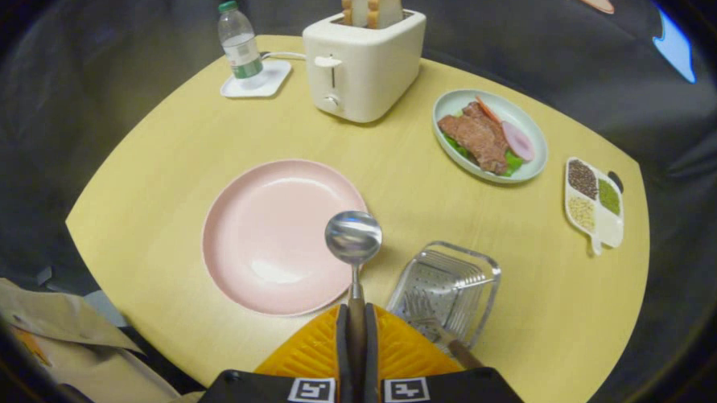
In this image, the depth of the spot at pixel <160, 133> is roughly 41.5 centimeters.
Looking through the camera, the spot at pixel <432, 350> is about 8.9 centimeters away.
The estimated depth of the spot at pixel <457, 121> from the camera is 36.7 centimeters.
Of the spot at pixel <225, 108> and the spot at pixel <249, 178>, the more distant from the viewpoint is the spot at pixel <225, 108>.
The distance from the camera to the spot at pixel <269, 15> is 59.8 centimeters.
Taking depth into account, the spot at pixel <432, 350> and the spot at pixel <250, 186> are 31.3 centimeters apart.
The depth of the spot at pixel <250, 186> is 33.1 centimeters.
